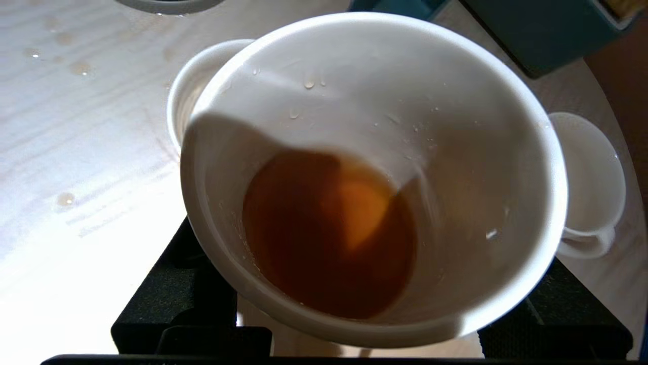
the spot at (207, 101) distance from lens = 6 centimeters
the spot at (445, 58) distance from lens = 7 centimeters
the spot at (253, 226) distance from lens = 9 centimeters
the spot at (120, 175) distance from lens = 24 centimeters
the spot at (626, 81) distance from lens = 39 centimeters
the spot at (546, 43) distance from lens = 32 centimeters
